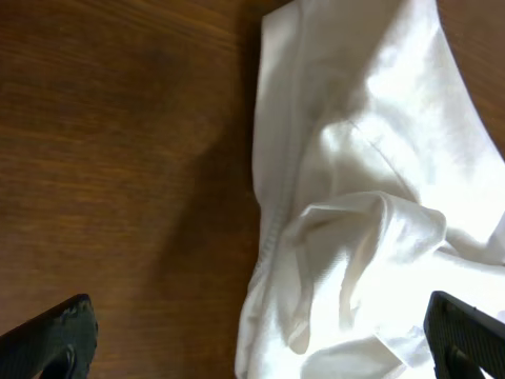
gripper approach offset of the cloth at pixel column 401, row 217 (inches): 1.4
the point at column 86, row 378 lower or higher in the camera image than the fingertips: lower
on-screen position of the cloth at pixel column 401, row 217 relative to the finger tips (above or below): above
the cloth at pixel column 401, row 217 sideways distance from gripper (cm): right: 5.1
